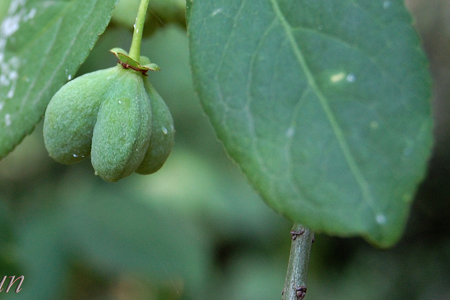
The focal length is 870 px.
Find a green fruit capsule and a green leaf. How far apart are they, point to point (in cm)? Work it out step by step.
Green fruit capsule: pixel (121, 127), depth ≈ 9.1 cm
Green leaf: pixel (310, 74), depth ≈ 8.7 cm
Difference across the image ≈ 2.0 cm
Depth difference = 9.1 − 8.7 = 0.4 cm
Total distance = √(difference across the image² + depth difference²) = √(2.0² + 0.4²) = 2.0 cm
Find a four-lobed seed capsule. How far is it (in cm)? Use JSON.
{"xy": [110, 123], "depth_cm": 9.2}
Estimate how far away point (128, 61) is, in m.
0.096
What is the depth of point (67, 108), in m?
0.094
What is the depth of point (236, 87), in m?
0.089
